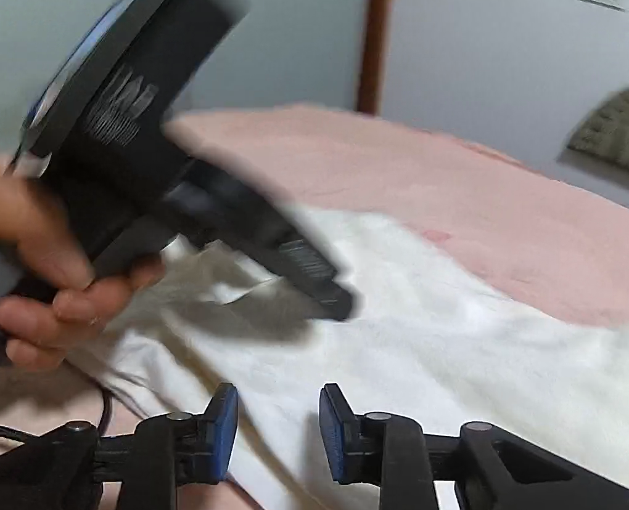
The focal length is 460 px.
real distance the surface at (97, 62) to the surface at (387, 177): 42.7 cm
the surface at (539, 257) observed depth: 39.3 cm
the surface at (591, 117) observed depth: 119.0 cm
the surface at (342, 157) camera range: 56.6 cm
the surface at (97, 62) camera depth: 12.8 cm
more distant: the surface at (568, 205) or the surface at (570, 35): the surface at (570, 35)
